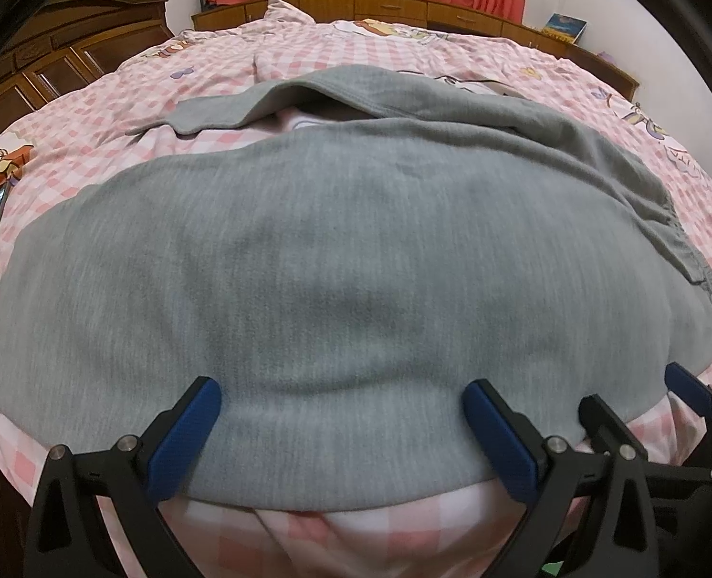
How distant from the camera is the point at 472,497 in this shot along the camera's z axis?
7.2 cm

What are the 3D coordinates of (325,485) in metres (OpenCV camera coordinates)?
(-0.009, 0.061, 0.076)

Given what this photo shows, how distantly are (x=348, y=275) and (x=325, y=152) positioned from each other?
0.075m

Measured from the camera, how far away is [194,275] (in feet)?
0.337

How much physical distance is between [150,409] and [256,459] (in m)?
0.046

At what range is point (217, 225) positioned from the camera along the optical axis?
0.114 meters

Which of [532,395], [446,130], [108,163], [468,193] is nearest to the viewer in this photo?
[532,395]

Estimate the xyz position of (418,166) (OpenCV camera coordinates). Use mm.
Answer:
(30, -59, 130)

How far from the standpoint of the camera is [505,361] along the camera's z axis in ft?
0.310

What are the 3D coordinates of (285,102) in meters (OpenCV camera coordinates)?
(-0.049, -0.134, 0.175)

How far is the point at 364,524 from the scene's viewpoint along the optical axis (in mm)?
69

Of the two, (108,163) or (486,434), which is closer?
(486,434)

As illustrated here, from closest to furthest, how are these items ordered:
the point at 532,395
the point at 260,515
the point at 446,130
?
the point at 260,515
the point at 532,395
the point at 446,130

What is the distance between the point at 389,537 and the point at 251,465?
51 millimetres

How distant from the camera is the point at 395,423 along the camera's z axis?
88 mm

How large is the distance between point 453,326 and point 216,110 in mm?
308

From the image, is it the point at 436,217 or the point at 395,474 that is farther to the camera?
the point at 436,217

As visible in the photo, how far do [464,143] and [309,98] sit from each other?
4.43 inches

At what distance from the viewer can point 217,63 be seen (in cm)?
33.4

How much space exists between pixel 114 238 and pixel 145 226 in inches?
0.78

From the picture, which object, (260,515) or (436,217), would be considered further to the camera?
(436,217)

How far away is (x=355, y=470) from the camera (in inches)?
3.11

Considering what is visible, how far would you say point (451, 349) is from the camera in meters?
0.096
